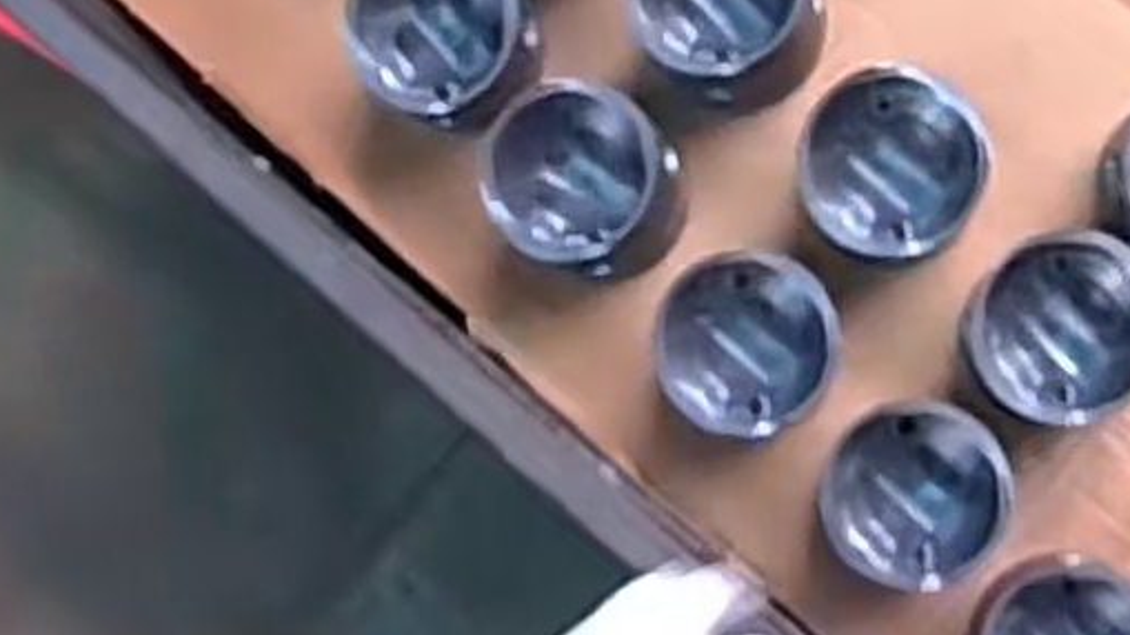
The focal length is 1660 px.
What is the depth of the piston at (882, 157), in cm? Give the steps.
Endpoints: (893, 66), (893, 272)
Actual span ≈ 9.9 cm
Span in the image = 272 − 66 = 206 px
Distance = focal length × actual span ÷ span in the image = 1660 × 9.9 ÷ 206 = 79.8 cm
